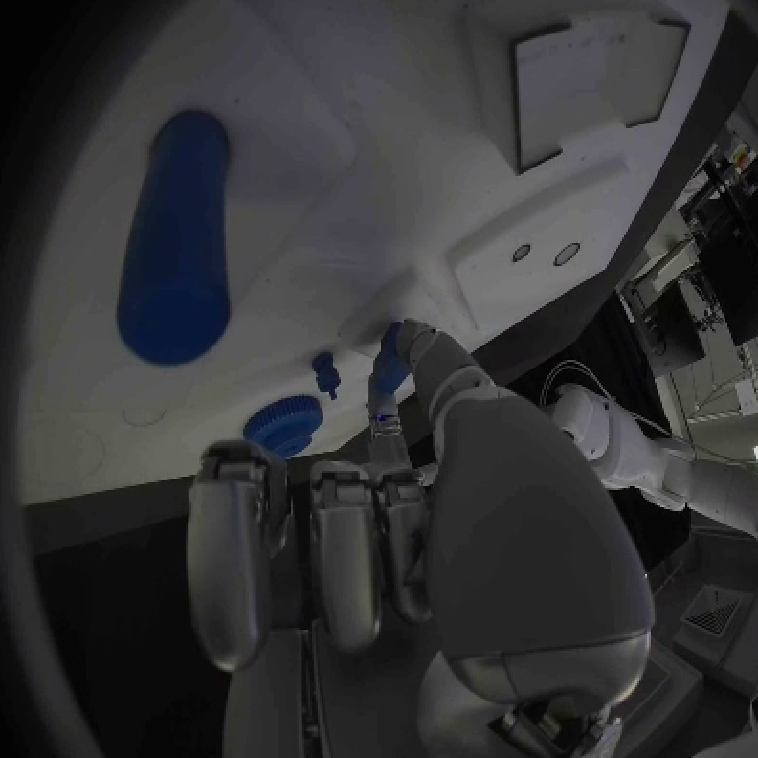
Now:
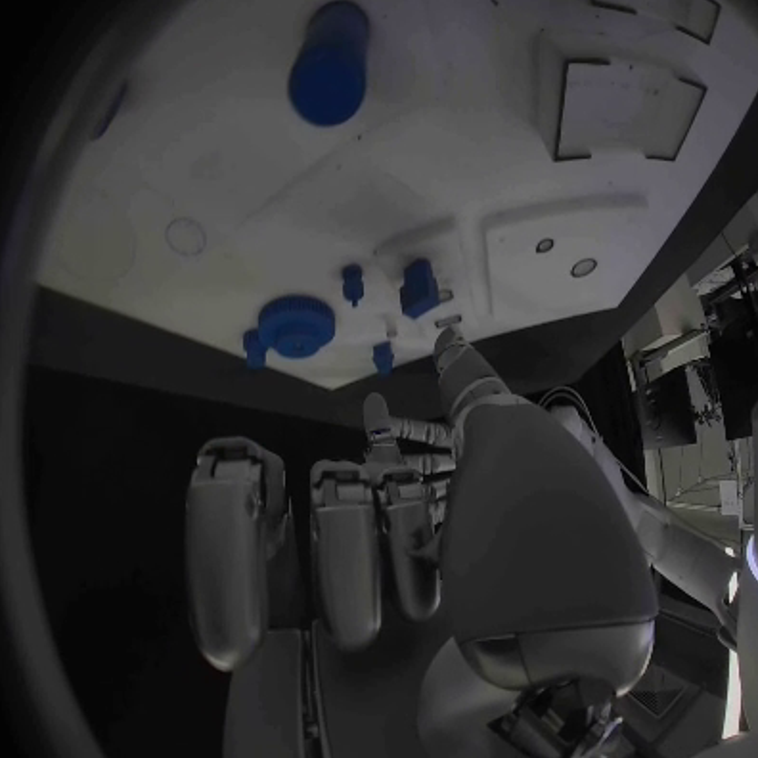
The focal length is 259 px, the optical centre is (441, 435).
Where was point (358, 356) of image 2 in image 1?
[352, 419]
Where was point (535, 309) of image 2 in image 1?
[522, 308]
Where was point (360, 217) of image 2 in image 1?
[311, 313]
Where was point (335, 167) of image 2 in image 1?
[263, 285]
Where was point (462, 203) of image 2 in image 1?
[419, 251]
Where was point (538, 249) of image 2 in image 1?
[515, 259]
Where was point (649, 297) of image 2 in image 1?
[637, 246]
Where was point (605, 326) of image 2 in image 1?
[597, 287]
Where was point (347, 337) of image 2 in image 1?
[336, 410]
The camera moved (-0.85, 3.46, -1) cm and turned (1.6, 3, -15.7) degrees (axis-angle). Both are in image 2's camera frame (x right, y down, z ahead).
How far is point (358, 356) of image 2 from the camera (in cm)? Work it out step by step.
In image 1: (352, 419)
Lens distortion: too large to triangulate
Depth by eye ≈ 27.1 cm
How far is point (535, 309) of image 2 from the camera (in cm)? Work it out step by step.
In image 1: (522, 308)
Lens distortion: too large to triangulate
Depth by eye ≈ 23.2 cm
